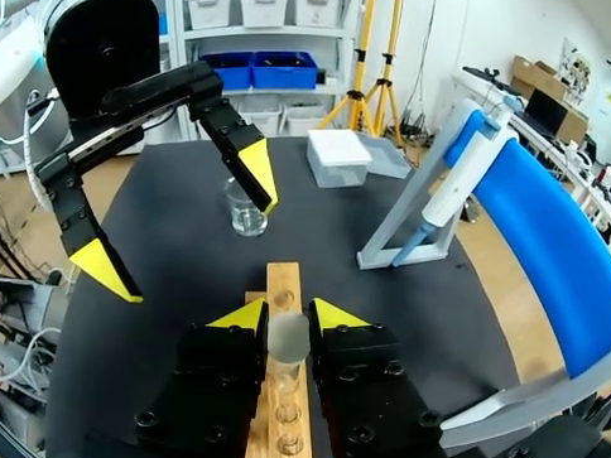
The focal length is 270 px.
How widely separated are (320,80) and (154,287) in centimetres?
175.7

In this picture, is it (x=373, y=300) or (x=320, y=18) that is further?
(x=320, y=18)

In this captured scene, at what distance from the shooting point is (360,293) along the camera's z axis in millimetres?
375

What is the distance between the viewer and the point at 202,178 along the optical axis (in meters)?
0.53

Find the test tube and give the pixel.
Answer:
[288,340]

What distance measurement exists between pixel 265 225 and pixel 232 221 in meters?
0.06

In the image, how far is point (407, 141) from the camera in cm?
230.6

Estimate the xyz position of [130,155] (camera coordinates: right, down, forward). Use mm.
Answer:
(-1485, -598, 1852)

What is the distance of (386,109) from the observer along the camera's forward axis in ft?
7.42

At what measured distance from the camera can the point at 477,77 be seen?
1563 mm

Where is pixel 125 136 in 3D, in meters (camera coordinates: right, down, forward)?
(-0.117, -0.058, 0.137)

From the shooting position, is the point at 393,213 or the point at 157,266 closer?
the point at 393,213

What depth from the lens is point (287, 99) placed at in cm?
195.9

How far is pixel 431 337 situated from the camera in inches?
12.87

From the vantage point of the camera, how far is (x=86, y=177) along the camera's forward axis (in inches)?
64.69

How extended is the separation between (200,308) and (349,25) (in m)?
2.08

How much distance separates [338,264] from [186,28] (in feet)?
5.76

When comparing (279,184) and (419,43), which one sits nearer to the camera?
(279,184)
